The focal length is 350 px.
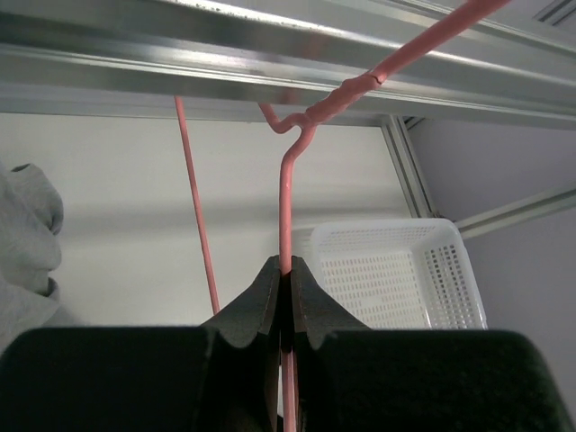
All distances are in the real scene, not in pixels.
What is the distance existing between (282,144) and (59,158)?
37.8cm

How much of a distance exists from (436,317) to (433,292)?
4.9 cm

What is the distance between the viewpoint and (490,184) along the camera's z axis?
73.2 centimetres

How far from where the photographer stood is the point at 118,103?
1.889 ft

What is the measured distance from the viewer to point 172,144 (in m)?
0.598

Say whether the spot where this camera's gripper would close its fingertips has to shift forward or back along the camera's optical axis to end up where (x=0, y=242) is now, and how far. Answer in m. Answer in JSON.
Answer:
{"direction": "forward", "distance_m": 0.125}

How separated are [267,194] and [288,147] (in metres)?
0.121

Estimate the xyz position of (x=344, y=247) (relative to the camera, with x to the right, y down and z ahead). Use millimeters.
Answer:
(100, 48, 654)

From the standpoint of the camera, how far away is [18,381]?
0.031 metres

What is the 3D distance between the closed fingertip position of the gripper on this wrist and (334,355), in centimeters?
11.4

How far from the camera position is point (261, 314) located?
0.281 feet

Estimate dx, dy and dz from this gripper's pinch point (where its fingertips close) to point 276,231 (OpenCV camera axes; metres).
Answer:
(-0.023, 0.001, 0.486)

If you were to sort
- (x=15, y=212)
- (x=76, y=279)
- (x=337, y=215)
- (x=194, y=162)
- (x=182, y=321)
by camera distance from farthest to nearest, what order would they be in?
(x=337, y=215) > (x=194, y=162) > (x=182, y=321) > (x=76, y=279) > (x=15, y=212)

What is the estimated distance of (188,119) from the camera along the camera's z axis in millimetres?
629

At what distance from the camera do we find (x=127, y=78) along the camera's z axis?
76mm

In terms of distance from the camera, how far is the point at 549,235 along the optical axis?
64.1 centimetres

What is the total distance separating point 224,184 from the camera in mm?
619

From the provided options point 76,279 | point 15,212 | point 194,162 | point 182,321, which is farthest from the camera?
point 194,162

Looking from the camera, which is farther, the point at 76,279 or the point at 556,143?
the point at 556,143

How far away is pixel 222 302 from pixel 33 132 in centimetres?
37.3

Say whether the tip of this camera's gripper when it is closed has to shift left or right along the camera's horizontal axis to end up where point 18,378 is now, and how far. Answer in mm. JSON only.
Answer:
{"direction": "left", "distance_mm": 23}

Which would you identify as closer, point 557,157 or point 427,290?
point 557,157

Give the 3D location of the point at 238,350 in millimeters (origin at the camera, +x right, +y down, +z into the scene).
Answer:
(-6, 16, 43)

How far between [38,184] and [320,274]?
381 mm

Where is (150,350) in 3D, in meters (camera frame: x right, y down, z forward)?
(-0.013, 0.012, 0.033)

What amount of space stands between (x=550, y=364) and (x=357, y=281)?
1.314 ft
